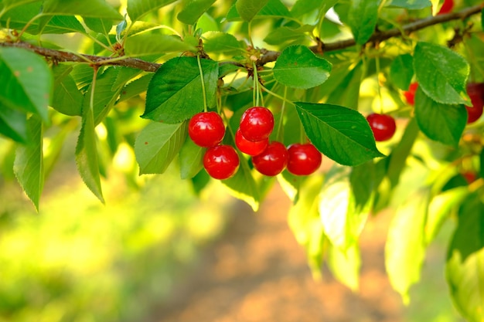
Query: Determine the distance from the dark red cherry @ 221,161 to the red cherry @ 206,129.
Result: 1.0 in.
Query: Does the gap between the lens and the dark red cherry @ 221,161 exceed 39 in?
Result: No.
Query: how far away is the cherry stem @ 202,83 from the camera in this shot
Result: 16.0 in.
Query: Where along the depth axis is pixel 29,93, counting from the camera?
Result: 13.1 in.
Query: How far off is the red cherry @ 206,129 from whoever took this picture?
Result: 16.2 in.
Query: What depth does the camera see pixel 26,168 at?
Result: 16.3 in.
